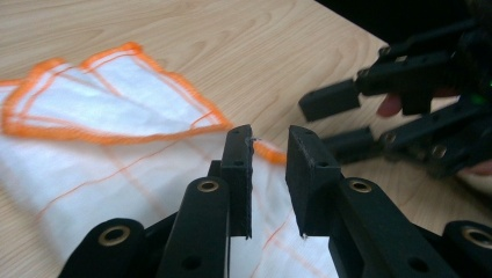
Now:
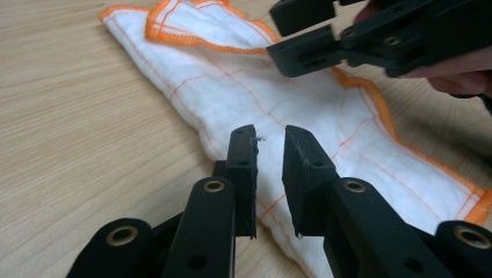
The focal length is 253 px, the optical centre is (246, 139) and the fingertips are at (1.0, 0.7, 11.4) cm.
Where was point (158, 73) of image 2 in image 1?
[18, 189]
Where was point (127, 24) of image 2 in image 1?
out of view
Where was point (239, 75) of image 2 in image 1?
[139, 167]
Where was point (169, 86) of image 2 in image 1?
[31, 210]
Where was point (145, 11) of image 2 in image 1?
[8, 86]
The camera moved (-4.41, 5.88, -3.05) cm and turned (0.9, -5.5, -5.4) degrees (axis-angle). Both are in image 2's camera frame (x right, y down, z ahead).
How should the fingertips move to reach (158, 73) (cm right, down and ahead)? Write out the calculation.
In image 1: (18, 189)
Lens distortion: small
Corrected for the turn = (18, 189) rotated by (-0.9, 5.5, 5.4) degrees = (55, 170)
Parallax in x = 55 - 158 = -103 px
Pixels from centre = 55 - 246 = -191 px
Depth = (focal length * move right - pixels from centre * move ahead) / parallax = (253 * (-4.41) - (-191) * (-3.05)) / (-103) = (-1115.73 - 582.55) / (-103) = -1698.28 / (-103) = 16.5 cm
Right of the camera = (x - centre x) * depth / focal length = (158 - 246) * 16.5 / 253 = -5.7 cm
Down from the camera = (y - centre y) * depth / focal length = (73 - 139) * 16.5 / 253 = -4.3 cm
From the fingertips = (right, down, depth) - fingertips = (-5.7, -4.3, 16.5) - (1.0, 0.7, 11.4) = (-6.7, -5.0, 5.1) cm
Between the fingers? no
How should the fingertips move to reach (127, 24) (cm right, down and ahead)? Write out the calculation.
In image 1: out of view, so can't triangulate
Estimated depth ~ 18.2 cm
Right of the camera = (x - centre x) * depth / focal length = (127 - 246) * 18.2 / 253 = -8.6 cm
Down from the camera = (y - centre y) * depth / focal length = (24 - 139) * 18.2 / 253 = -8.3 cm
From the fingertips = (right, down, depth) - fingertips = (-8.6, -8.3, 18.2) - (1.0, 0.7, 11.4) = (-9.6, -9.0, 6.8) cm
Between the fingers? no
